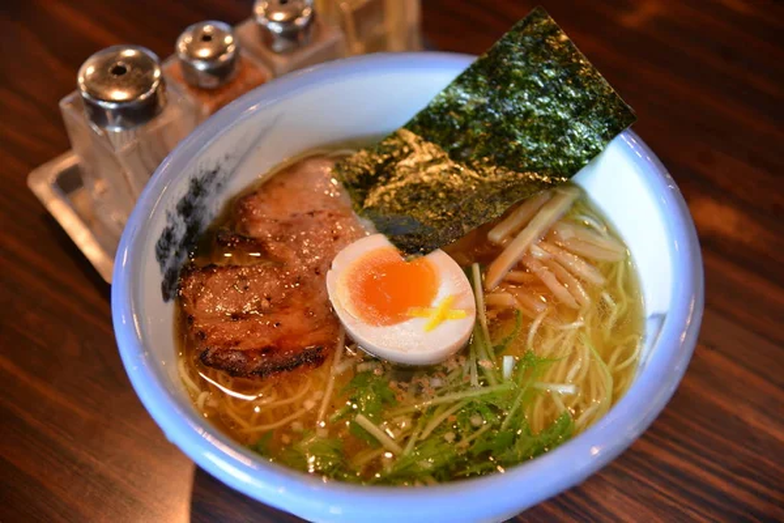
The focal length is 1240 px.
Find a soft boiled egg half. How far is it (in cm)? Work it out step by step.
Location: (401, 301)
Endpoints: (329, 269), (471, 332)
Span in pixels = √((471 - 329)² + (332 - 269)²) = 155 px
Physical span ≈ 5.8 cm
Distance from the camera = focal length · physical span / span in pixels = 1240 · 5.8 / 155 = 46.4 cm
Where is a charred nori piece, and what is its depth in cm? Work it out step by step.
Location: (486, 139)
Endpoints: (366, 217), (596, 71)
Span in pixels = √((596 - 366)² + (217 - 71)²) = 272 px
Physical span ≈ 10.9 cm
Distance from the camera = focal length · physical span / span in pixels = 1240 · 10.9 / 272 = 49.7 cm
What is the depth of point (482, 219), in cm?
48.9
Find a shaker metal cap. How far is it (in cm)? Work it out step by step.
Location: (122, 86)
Endpoints: (82, 100), (161, 75)
Span in pixels = √((161 - 82)² + (100 - 75)²) = 83 px
Physical span ≈ 3.4 cm
Distance from the camera = focal length · physical span / span in pixels = 1240 · 3.4 / 83 = 50.8 cm
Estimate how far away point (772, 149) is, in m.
0.565
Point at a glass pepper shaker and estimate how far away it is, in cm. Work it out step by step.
Location: (123, 127)
Endpoints: (110, 232), (132, 46)
Span in pixels = √((132 - 110)² + (232 - 46)²) = 187 px
Physical span ≈ 7.9 cm
Distance from the camera = focal length · physical span / span in pixels = 1240 · 7.9 / 187 = 52.4 cm
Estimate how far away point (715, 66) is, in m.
0.598
